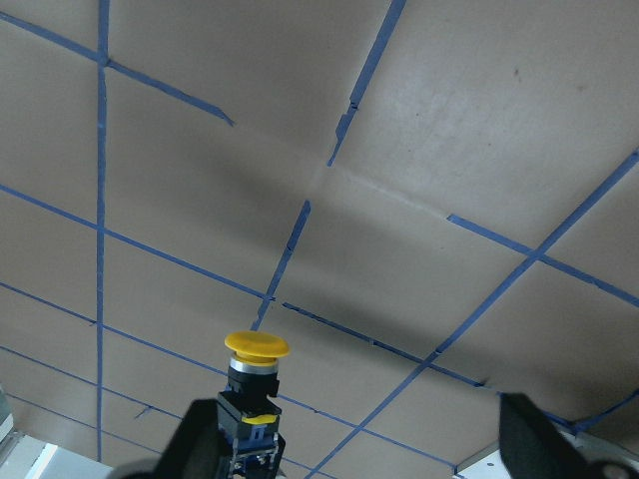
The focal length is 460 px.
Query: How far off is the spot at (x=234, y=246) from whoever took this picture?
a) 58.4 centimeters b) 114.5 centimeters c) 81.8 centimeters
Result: a)
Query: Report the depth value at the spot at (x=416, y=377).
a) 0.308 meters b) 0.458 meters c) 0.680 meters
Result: c)
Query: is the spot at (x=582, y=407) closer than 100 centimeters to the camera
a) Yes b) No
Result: a)
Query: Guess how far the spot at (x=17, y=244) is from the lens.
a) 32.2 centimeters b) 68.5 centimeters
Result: b)
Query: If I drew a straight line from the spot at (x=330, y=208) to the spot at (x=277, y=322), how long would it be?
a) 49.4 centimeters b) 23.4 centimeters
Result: b)
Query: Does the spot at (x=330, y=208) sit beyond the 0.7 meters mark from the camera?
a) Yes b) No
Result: b)
